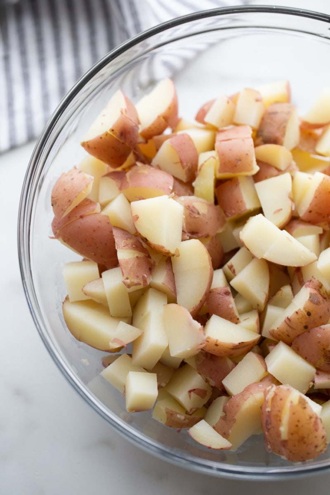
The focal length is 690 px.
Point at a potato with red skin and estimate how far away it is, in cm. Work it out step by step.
Location: (114, 131)
Endpoints: (103, 161), (126, 96)
Apparent size = √((126 - 103)² + (161 - 96)²) = 69 px
Physical size ≈ 3.7 cm
Depth = focal length × physical size / apparent size = 690 × 3.7 / 69 = 37.0 cm
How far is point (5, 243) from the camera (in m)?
0.43
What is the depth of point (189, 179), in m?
0.39
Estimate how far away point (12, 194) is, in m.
0.44
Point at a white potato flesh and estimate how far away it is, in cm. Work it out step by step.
Location: (274, 243)
Endpoints: (243, 227), (310, 262)
Apparent size = √((310 - 243)² + (262 - 227)²) = 76 px
Physical size ≈ 3.9 cm
Depth = focal length × physical size / apparent size = 690 × 3.9 / 76 = 35.4 cm
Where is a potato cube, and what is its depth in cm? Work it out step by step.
Location: (290, 368)
Endpoints: (271, 351), (309, 385)
Apparent size = √((309 - 271)² + (385 - 351)²) = 51 px
Physical size ≈ 2.5 cm
Depth = focal length × physical size / apparent size = 690 × 2.5 / 51 = 33.8 cm
